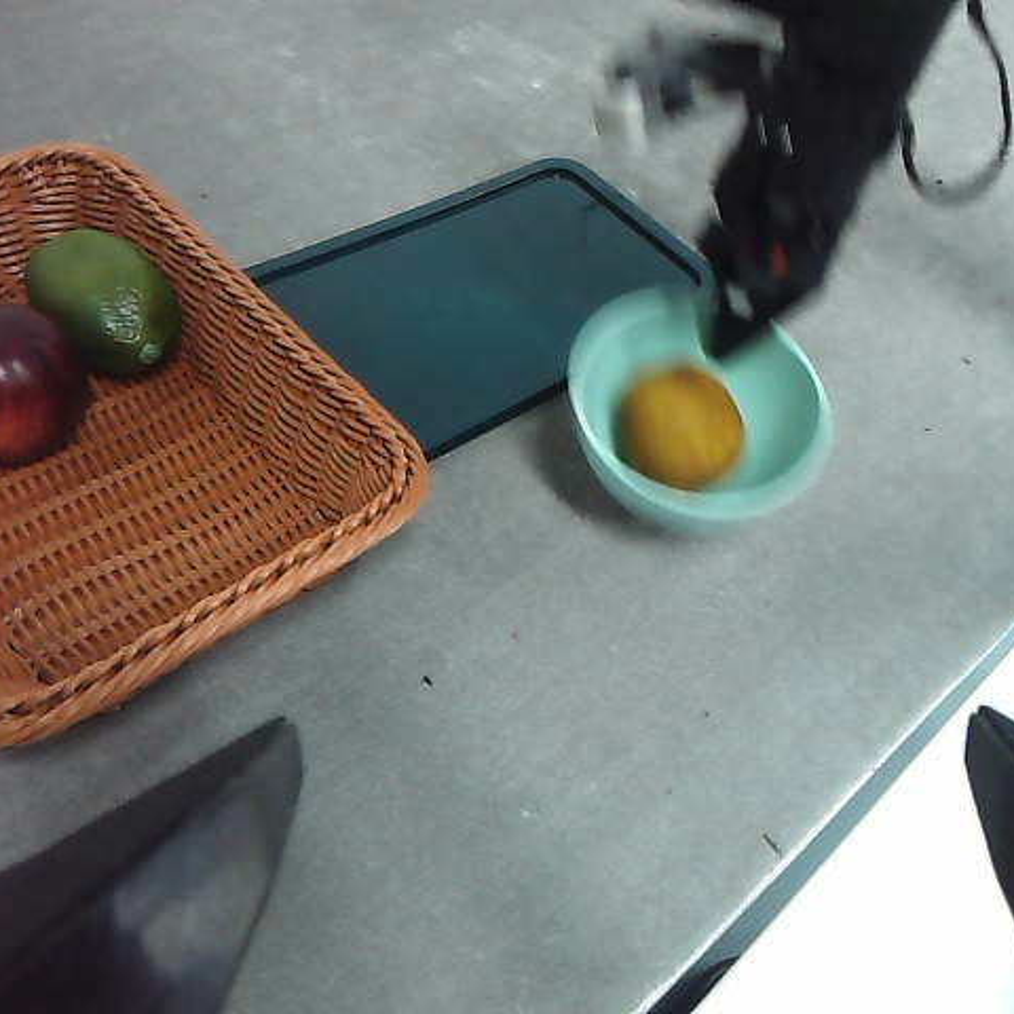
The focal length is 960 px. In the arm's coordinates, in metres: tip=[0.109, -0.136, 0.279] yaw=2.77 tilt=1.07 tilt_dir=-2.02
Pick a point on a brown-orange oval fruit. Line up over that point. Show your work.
Brown-orange oval fruit: pixel (681, 425)
Spot straight below the gripper: below the picture
Gap right in the picture ≈ 0.048 m
Gap up in the picture ≈ 0.270 m
Picture right, in the arm's axes = (cos(yaw), sin(yaw)) = (cos(2.77), sin(2.77)) = (-0.932, 0.363)
Picture up, in the arm's axes = (-sin(yaw), cos(yaw)) = (-0.363, -0.932)
Move = gap right * picture right + gap up * picture up = 0.048 * (-0.932, 0.363) + 0.270 * (-0.363, -0.932) = (-0.143, -0.234) m
Goal = tip + move = (0.109, -0.136) + (-0.143, -0.234) = (-0.034, -0.370) m
Length of the move = sqrt((-0.143)^2 + (-0.234)^2) = 0.274 m
Lined up already (within 0.02 m)? 0.274 >= 0.02, so no
